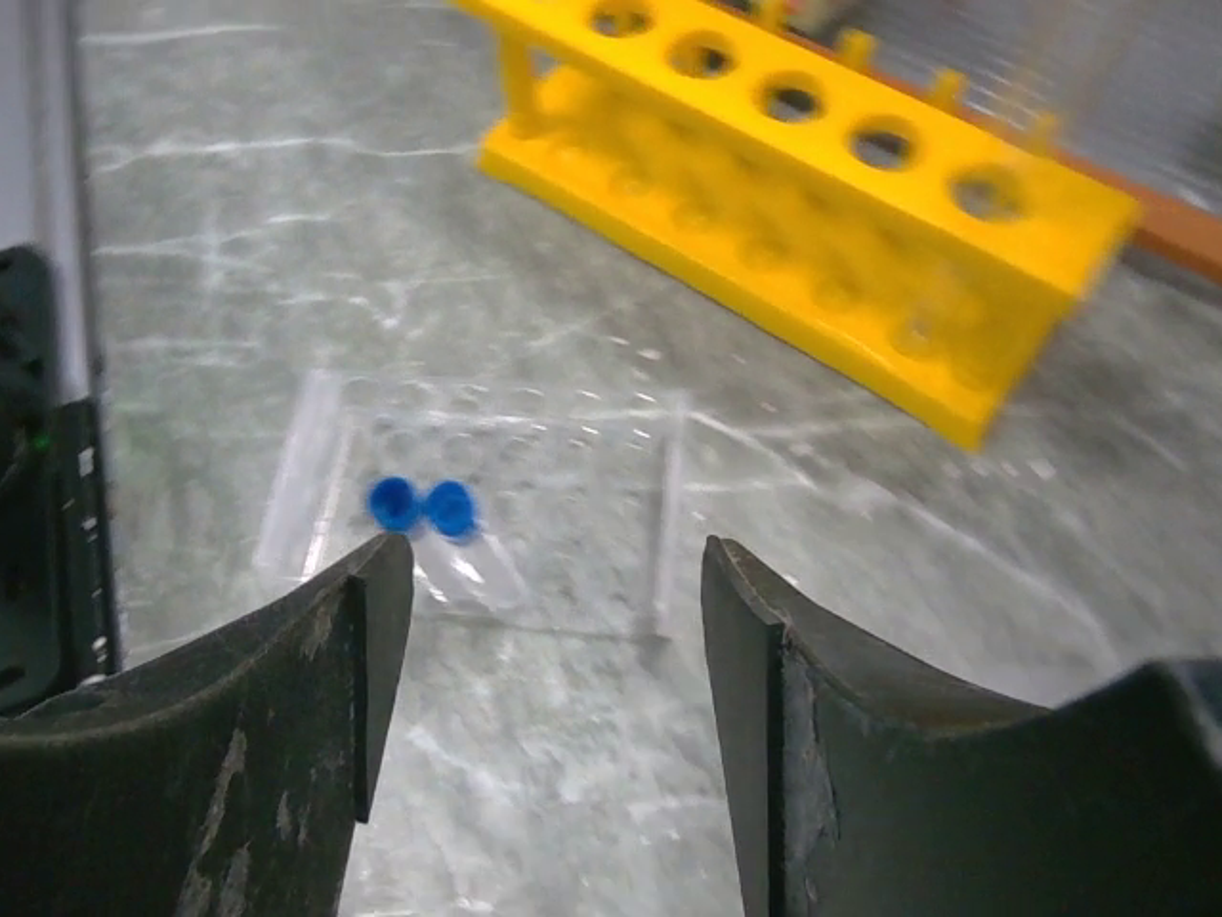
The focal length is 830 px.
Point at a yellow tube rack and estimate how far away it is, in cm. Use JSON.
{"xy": [688, 106], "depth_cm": 24.9}
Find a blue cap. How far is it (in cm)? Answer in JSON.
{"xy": [451, 511], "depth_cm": 20.9}
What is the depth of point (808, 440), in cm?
29.8
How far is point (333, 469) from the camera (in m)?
0.309
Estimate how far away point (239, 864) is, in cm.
7.7
